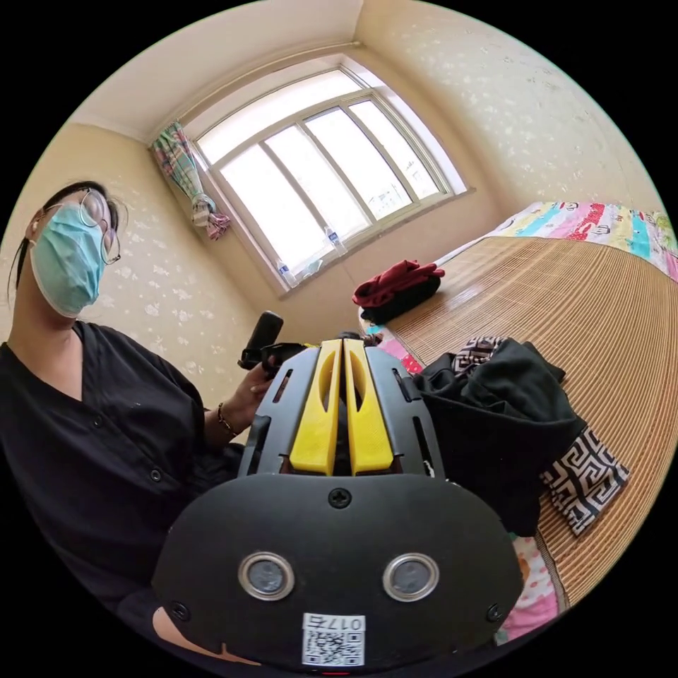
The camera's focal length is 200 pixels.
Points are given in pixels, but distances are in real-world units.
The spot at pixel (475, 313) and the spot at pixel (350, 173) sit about one thousand eight hundred eleven millimetres from each other.
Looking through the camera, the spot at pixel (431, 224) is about one thousand five hundred twelve millimetres away.
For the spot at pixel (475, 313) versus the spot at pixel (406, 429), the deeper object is the spot at pixel (475, 313).
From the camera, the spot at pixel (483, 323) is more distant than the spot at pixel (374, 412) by four hundred sixteen millimetres.
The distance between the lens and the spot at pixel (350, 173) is one thousand four hundred sixty millimetres.
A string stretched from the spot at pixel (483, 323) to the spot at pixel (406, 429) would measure five hundred ninety-one millimetres.
